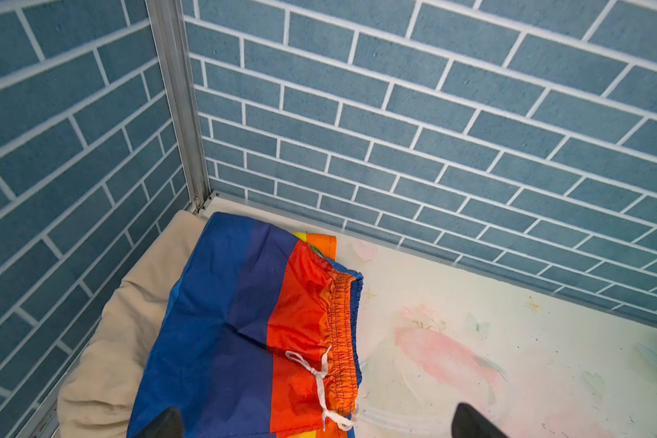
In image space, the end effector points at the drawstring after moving down.
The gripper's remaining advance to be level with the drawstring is thirteen centimetres.
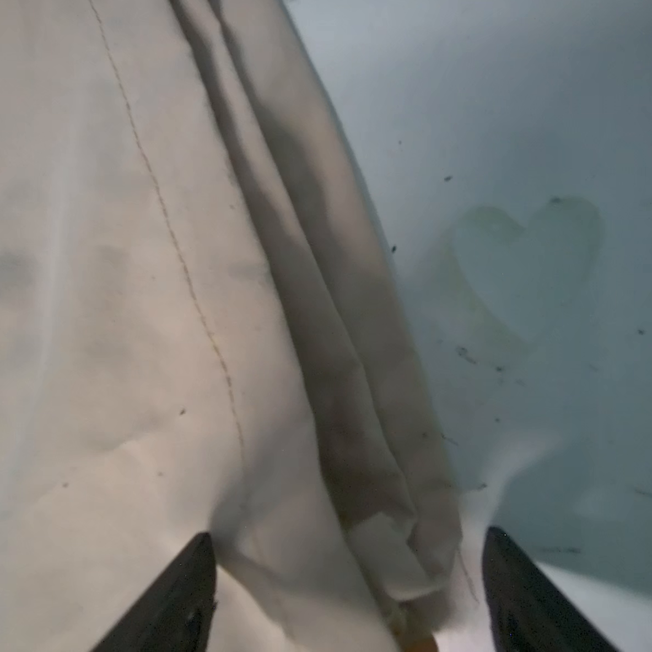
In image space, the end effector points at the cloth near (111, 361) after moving up.
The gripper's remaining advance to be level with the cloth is three centimetres.
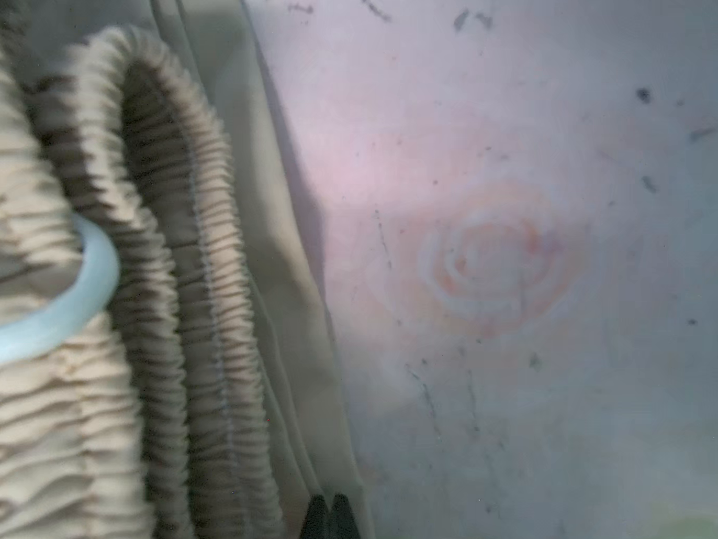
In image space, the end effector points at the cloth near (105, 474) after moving up.
